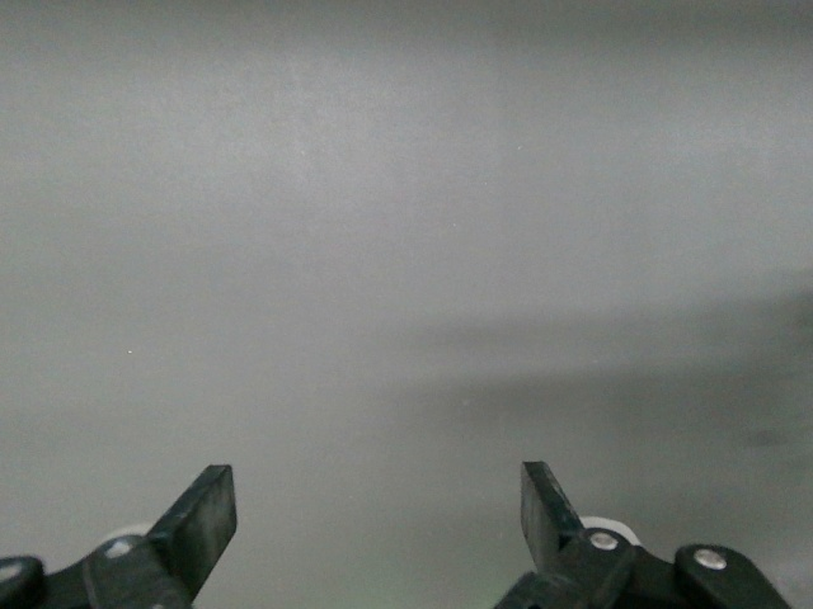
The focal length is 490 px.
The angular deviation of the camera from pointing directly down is 11°.
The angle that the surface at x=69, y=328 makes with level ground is 0°.
